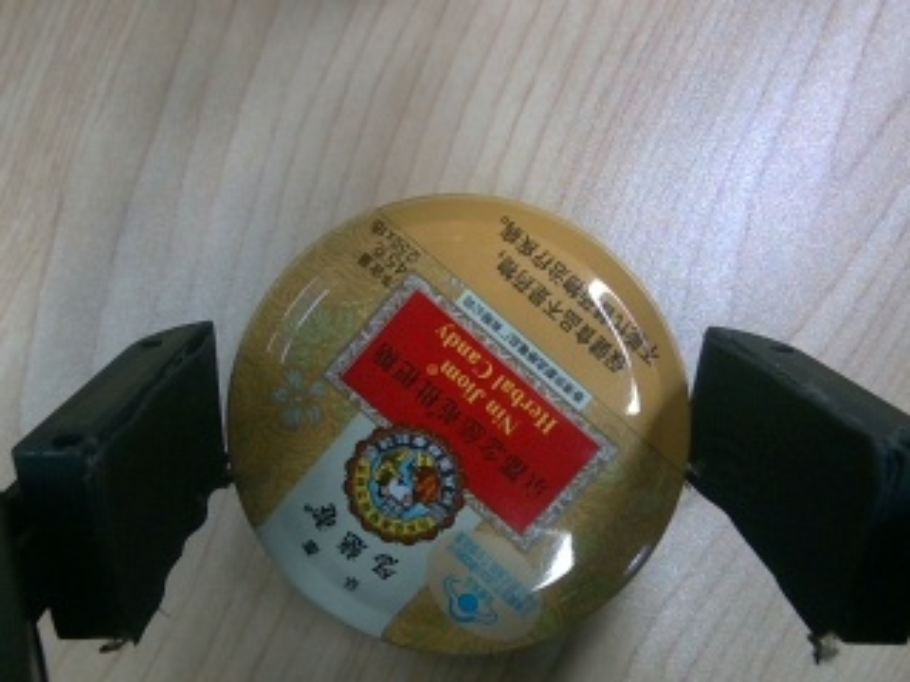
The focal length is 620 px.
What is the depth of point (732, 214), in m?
0.112
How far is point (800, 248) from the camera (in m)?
0.111
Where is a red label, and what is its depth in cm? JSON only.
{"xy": [425, 373], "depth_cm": 8.2}
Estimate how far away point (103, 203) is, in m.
0.121
